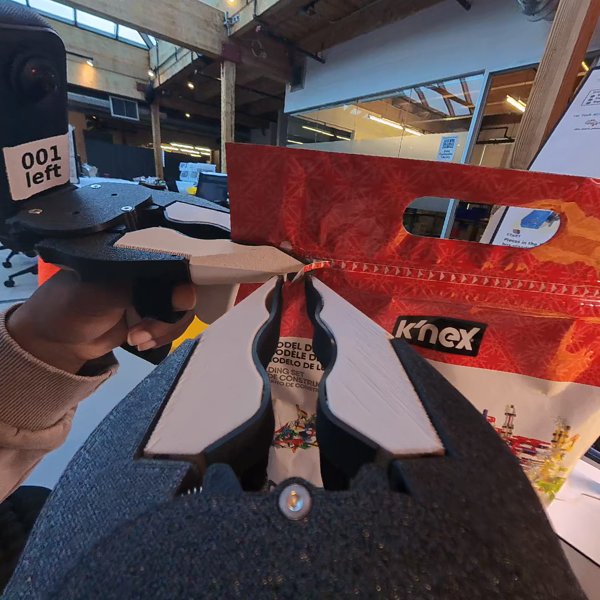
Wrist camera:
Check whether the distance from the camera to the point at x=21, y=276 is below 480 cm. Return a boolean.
True
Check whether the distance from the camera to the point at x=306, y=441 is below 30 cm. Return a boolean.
True
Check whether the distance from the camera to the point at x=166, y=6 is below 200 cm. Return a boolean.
False
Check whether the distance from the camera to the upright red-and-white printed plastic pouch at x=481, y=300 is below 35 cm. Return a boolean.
True
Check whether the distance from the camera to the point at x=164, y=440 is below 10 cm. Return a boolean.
True
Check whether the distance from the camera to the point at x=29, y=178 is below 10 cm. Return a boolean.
False
